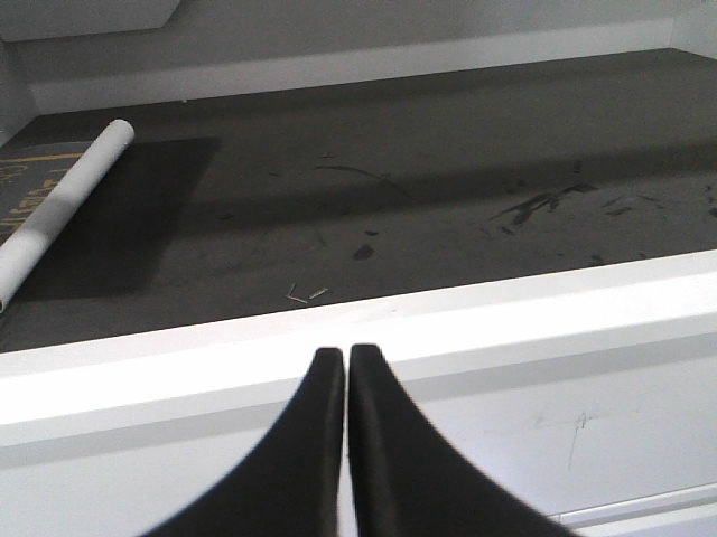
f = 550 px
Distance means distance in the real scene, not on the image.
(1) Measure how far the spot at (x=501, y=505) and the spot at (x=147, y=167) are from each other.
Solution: 29.2 inches
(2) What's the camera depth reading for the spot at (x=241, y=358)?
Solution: 14.2 inches
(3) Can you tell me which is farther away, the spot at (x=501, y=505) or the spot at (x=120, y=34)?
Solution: the spot at (x=120, y=34)
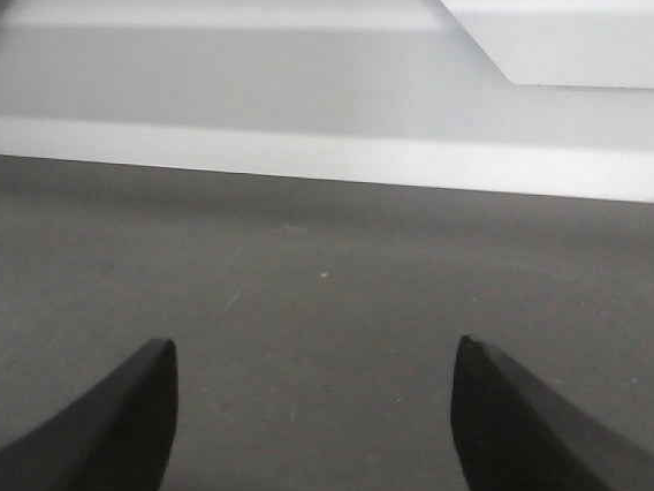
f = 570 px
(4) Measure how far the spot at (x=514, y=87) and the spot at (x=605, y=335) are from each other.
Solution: 12.6 inches
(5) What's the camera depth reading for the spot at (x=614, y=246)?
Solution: 21.8 inches
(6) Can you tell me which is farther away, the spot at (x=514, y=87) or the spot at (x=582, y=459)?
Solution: the spot at (x=514, y=87)
